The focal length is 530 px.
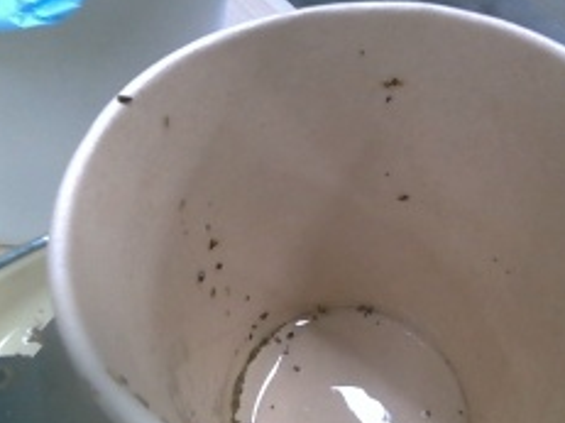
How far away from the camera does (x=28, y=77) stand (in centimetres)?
21.6

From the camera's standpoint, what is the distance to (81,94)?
231mm

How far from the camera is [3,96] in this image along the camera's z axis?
221 millimetres

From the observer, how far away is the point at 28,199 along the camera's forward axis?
0.285m

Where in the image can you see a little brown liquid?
(353, 397)

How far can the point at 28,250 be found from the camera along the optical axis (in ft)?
0.628

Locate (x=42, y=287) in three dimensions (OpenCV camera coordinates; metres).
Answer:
(-0.089, 0.028, 0.198)

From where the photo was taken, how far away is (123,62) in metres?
0.227

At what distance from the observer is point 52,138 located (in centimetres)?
24.9

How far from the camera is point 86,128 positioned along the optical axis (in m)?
0.249
